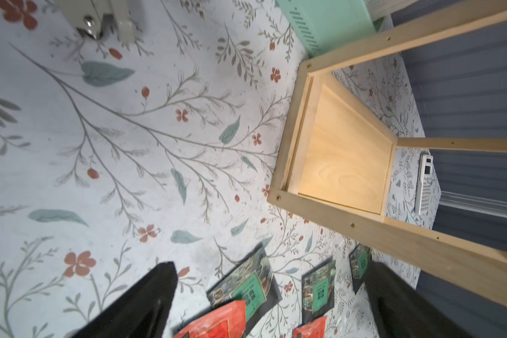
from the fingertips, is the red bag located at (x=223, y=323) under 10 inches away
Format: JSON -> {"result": true}
